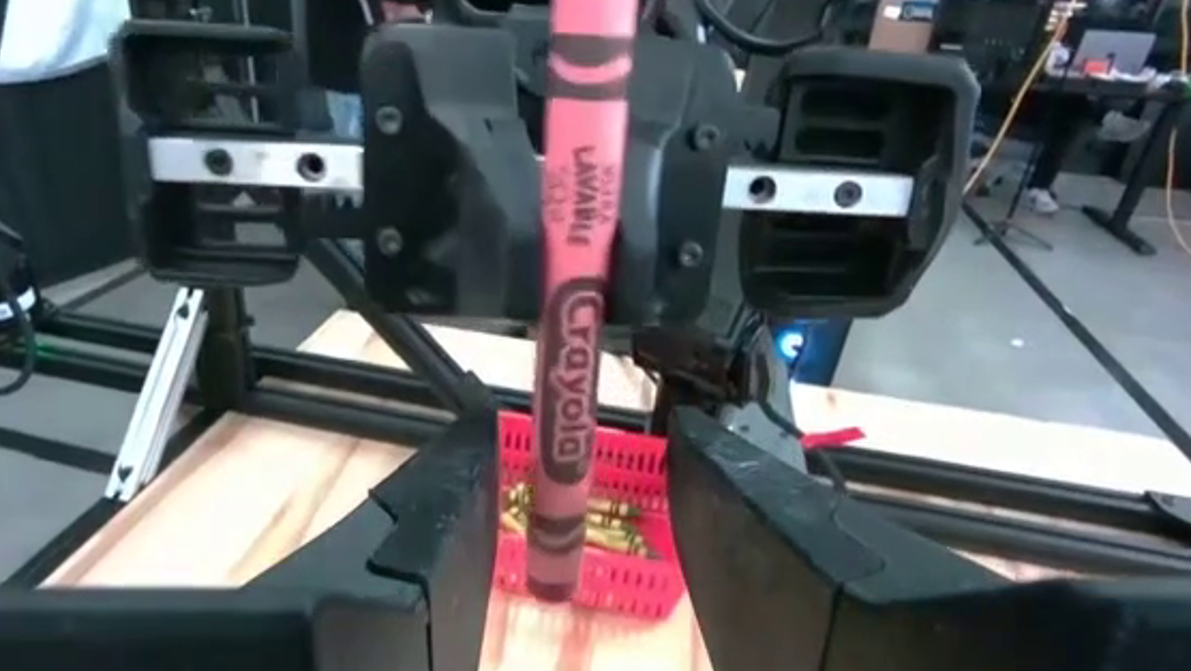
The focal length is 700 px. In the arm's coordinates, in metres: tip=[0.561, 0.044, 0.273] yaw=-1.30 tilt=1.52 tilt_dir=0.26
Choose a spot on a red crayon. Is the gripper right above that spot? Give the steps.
Red crayon: at (594, 3)
Spot straight below the gripper: (597, 445)
Error right in the picture: about -0.008 m
Error up in the picture: about -0.018 m, after correcting for the viewing angle (in raw pixels, the point is above the landing spot)
Picture right, in the arm's axes = (cos(yaw), sin(yaw)) = (cos(-1.30), sin(-1.30)) = (0.267, -0.964)
Picture up, in the arm's axes = (-sin(yaw), cos(yaw)) = (0.964, 0.267)
Move = error right * picture right + error up * picture up = -0.008 * (0.267, -0.964) + (-0.018) * (0.964, 0.267) = (-0.019, 0.003) m
Goal = tip + move = (0.561, 0.044) + (-0.019, 0.003) = (0.542, 0.047) m
Distance to move = sqrt((-0.019)^2 + 0.003^2) = 0.019 m
Lined up (within 0.02 m)? 0.019 < 0.02, so yes
